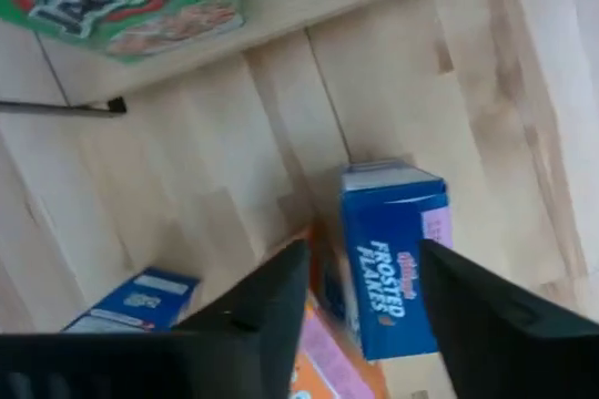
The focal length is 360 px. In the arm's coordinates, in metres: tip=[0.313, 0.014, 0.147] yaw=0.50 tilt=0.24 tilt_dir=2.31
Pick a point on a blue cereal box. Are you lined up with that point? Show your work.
Blue cereal box: at (395, 195)
Going straight down, the gripper lands at: (369, 237)
Error right in the picture ≈ 0.010 m
Error up in the picture ≈ 0.015 m
Picture right, in the arm's axes = (cos(yaw), sin(yaw)) = (cos(0.50), sin(0.50)) = (0.878, 0.479)
Picture up, in the arm's axes = (-sin(yaw), cos(yaw)) = (-0.479, 0.878)
Move = error right × picture right + error up × picture up = 0.010 × (0.878, 0.479) + 0.015 × (-0.479, 0.878) = (0.002, 0.018) m
Target = tip + move = (0.313, 0.014) + (0.002, 0.018) = (0.315, 0.032) m
Distance to move = √(0.002² + 0.018²) = 0.018 m
Lined up (within 0.02 m)? 0.018 < 0.02, so yes
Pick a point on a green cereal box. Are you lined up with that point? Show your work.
Green cereal box: at (129, 29)
Going straight down, the gripper lands at: (369, 237)
Error right in the picture ≈ -0.103 m
Error up in the picture ≈ 0.085 m
Picture right, in the arm's axes = (cos(yaw), sin(yaw)) = (cos(0.50), sin(0.50)) = (0.878, 0.479)
Picture up, in the arm's axes = (-sin(yaw), cos(yaw)) = (-0.479, 0.878)
Move = error right × picture right + error up × picture up = -0.103 × (0.878, 0.479) + 0.085 × (-0.479, 0.878) = (-0.131, 0.025) m
Target = tip + move = (0.313, 0.014) + (-0.131, 0.025) = (0.182, 0.039) m
Distance to move = √((-0.131)² + 0.025²) = 0.133 m
Lined up (within 0.02 m)? 0.133 ≥ 0.02, so no
